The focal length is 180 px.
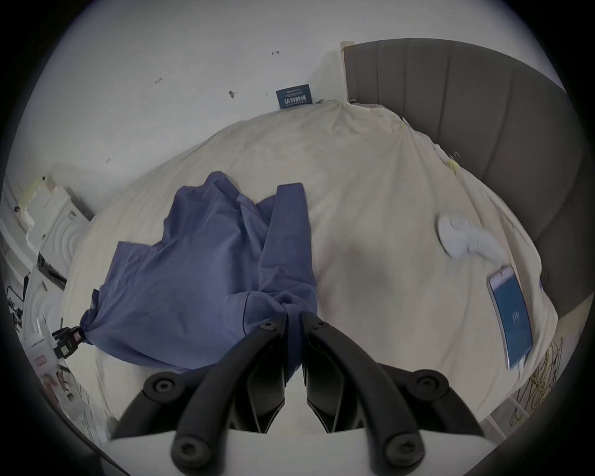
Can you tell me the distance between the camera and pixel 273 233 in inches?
9.18

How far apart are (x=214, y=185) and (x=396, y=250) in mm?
352

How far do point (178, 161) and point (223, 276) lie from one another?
0.720 m

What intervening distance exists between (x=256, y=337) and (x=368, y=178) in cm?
29.2

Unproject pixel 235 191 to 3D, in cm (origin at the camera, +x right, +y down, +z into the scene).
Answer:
(-12.3, -9.3, 32.7)

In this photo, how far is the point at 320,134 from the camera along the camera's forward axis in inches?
16.81

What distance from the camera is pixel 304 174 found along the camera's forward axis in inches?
12.94

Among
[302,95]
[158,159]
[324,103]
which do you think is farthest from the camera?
[158,159]

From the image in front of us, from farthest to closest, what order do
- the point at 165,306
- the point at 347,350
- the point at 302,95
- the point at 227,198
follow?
the point at 302,95 > the point at 227,198 > the point at 165,306 > the point at 347,350

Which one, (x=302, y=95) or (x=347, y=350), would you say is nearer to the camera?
(x=347, y=350)

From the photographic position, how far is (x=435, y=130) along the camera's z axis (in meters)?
0.287

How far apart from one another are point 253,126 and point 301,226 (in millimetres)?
634

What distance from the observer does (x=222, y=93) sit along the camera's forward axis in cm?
64.6

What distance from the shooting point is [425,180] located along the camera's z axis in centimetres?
24.8

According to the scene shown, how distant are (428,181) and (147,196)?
0.865 meters

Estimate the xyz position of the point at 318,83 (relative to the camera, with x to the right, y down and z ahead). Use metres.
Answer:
(0.110, -0.824, 0.694)

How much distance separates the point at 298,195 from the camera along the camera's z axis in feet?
0.923

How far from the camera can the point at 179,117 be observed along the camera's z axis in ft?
2.202

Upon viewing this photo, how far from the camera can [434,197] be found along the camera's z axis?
0.226 metres

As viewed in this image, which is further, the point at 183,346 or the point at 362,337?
the point at 183,346

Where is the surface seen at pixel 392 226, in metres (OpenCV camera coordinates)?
(0.131, -0.017, 0.222)

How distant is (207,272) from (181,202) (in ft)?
0.618

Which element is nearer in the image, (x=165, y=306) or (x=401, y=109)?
(x=165, y=306)
